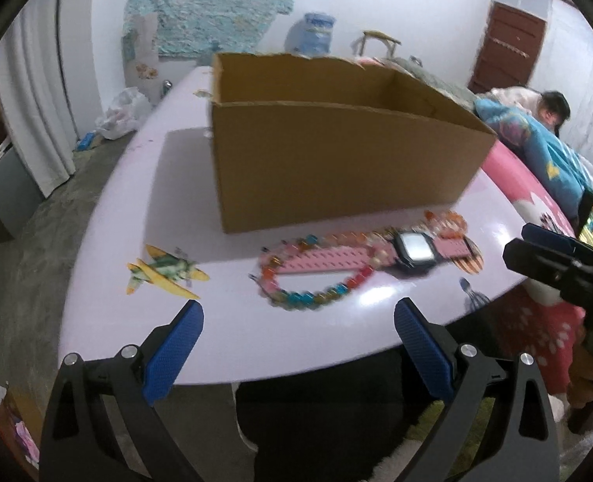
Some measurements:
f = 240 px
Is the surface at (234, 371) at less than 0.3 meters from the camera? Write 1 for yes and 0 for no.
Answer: 1
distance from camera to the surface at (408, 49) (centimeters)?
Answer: 163.8 centimeters.
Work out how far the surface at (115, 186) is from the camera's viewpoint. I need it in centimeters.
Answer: 21.5 centimeters.
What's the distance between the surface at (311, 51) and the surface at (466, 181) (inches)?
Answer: 73.7 inches.
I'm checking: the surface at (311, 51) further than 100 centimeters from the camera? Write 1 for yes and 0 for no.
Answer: 1
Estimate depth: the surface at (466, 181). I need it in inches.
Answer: 9.2 inches.
